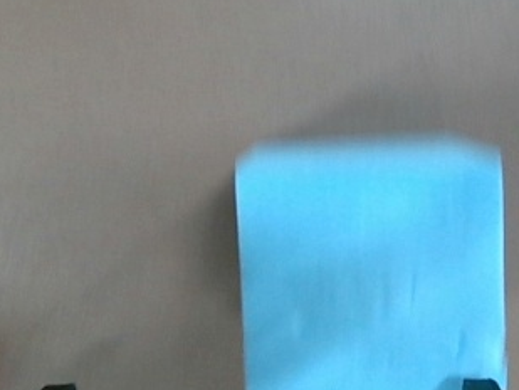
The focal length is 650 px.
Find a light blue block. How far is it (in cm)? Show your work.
Position in the image: (372, 241)
Endpoints: (242, 290), (502, 281)
Size in the image = sqrt((502 - 242)^2 + (290 - 281)^2) = 260 px
Real size ≈ 5.9 cm
Distance = focal length * real size / size in the image = 650 * 5.9 / 260 = 14.8 cm
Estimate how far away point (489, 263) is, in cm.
14.7
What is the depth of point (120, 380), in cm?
20.6
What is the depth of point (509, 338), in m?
0.21
